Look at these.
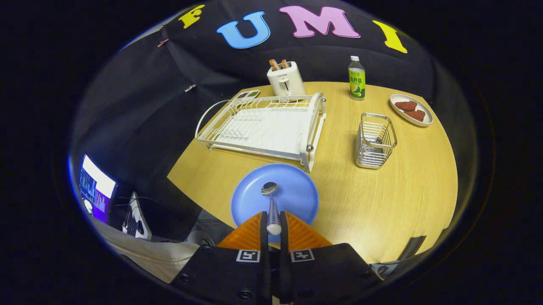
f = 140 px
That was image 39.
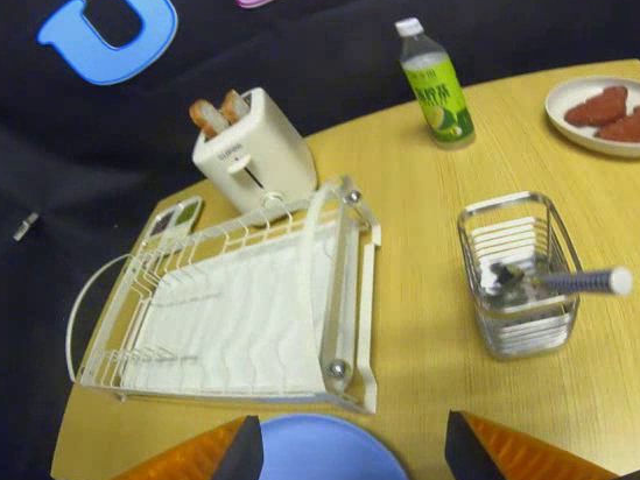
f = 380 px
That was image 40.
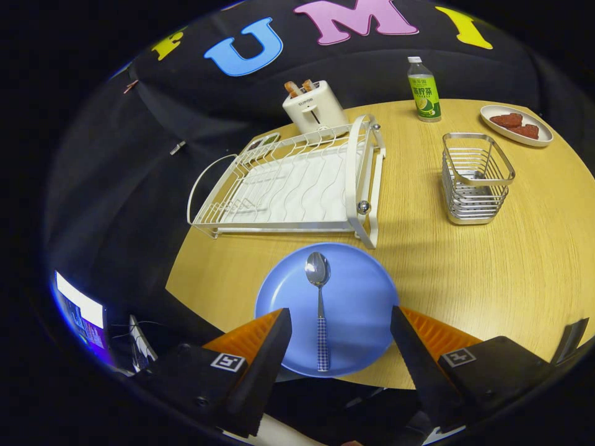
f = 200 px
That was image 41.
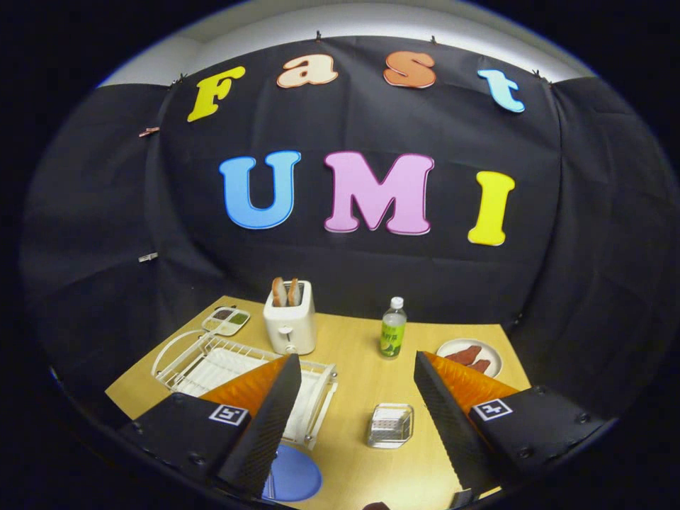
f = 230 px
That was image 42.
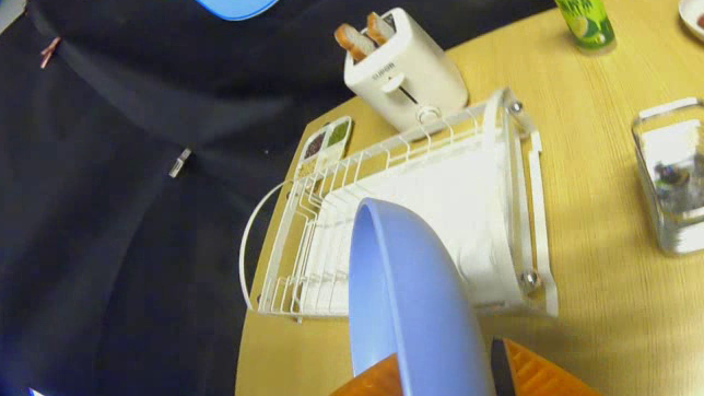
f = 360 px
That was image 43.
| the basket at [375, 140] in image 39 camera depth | 288 mm |
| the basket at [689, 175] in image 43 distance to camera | 205 mm |
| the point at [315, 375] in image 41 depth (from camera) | 171 mm |
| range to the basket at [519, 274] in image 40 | 290 mm |
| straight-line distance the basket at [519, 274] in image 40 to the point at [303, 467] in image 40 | 267 mm |
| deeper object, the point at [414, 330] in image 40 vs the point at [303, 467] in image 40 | the point at [414, 330] in image 40 |
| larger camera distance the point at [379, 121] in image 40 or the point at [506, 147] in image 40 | the point at [379, 121] in image 40 |
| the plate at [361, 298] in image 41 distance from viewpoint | 220 mm |
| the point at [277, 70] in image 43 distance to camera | 832 mm |
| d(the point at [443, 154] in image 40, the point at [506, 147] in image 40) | 89 mm |
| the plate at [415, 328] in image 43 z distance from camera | 91 mm |
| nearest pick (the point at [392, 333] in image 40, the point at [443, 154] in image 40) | the point at [392, 333] in image 40 |
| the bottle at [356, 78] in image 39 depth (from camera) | 347 mm |
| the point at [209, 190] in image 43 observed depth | 969 mm |
